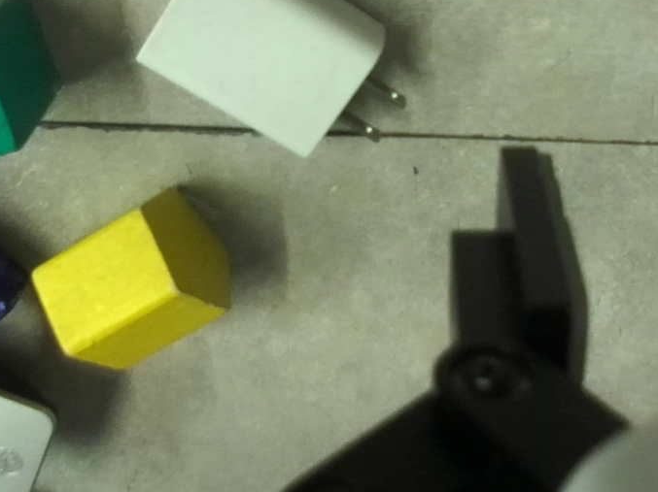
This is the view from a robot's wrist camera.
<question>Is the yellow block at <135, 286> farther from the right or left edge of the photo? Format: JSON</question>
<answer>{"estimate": "right"}</answer>
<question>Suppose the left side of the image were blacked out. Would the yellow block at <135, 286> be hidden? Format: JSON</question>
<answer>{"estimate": "yes"}</answer>
